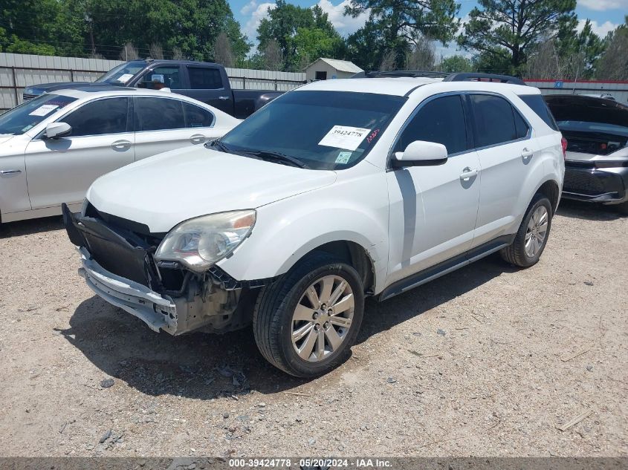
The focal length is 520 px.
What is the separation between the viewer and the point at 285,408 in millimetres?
3156

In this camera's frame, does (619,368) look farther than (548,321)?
No

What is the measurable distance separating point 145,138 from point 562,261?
5.20m

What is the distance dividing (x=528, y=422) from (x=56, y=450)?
105 inches

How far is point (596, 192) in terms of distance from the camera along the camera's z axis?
7789mm

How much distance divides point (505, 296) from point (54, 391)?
3817mm

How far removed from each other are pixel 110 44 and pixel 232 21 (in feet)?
49.4

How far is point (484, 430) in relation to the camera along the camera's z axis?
3045 millimetres

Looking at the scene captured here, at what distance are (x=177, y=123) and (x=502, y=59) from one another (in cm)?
4575

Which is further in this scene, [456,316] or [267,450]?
[456,316]

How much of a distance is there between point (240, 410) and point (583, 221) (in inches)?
257

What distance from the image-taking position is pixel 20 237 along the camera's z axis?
231 inches

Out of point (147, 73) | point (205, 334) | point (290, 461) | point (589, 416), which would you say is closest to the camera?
point (290, 461)

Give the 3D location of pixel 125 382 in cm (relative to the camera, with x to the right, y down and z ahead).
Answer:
(-120, 94, 333)

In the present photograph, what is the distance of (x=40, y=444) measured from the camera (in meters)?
2.78

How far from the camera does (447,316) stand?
4461mm

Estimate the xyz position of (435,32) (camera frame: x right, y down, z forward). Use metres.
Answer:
(11.57, -19.38, 50.09)

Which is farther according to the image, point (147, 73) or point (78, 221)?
point (147, 73)

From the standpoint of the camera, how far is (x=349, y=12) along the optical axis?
5388 centimetres

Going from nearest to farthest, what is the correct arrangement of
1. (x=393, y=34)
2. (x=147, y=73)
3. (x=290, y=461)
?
(x=290, y=461) → (x=147, y=73) → (x=393, y=34)

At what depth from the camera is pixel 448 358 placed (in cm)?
380

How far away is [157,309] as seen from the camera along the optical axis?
9.97 ft

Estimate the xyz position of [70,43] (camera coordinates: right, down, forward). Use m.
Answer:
(-23.98, -18.86, 51.59)
